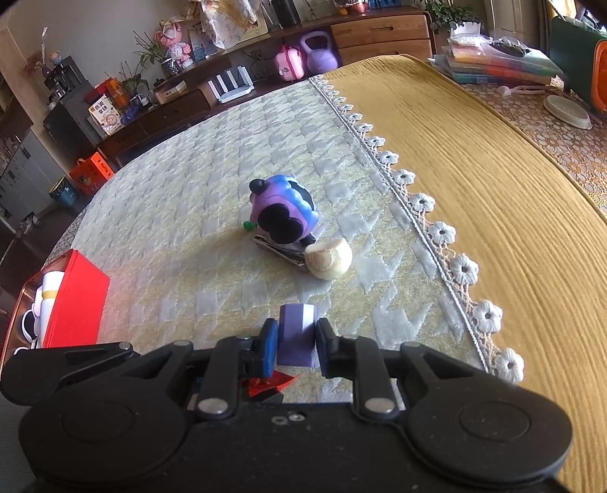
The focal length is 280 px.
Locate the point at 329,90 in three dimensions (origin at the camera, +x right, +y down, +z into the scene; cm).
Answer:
(5.0, -26.9, 39.2)

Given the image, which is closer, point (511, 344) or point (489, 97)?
point (511, 344)

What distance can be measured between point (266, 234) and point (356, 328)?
10.2 centimetres

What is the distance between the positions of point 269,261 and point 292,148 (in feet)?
0.521

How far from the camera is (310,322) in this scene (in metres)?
0.135

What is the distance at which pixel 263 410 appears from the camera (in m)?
0.055

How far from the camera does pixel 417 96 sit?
312 mm

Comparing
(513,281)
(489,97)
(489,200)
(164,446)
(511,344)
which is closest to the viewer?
(164,446)

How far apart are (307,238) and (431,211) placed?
99 millimetres

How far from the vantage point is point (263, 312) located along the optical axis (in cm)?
19.5

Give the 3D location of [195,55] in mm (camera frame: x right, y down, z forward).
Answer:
(-681, -1351, 1432)

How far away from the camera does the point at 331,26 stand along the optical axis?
104.1 cm

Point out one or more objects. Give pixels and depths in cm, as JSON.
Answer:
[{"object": "quilted cloth", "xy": [189, 189], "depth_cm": 33.6}, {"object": "small purple block", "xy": [296, 322], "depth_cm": 13.4}, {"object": "red box", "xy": [76, 299], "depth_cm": 22.7}, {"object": "yellow cloth", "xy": [493, 189], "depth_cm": 19.0}]

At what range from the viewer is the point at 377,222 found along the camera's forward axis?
8.24 inches

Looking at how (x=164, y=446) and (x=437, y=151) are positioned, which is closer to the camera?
(x=164, y=446)

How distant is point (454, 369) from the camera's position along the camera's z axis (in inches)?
2.76

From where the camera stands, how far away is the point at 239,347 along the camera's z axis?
89mm

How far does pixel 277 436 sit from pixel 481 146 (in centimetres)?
29.5
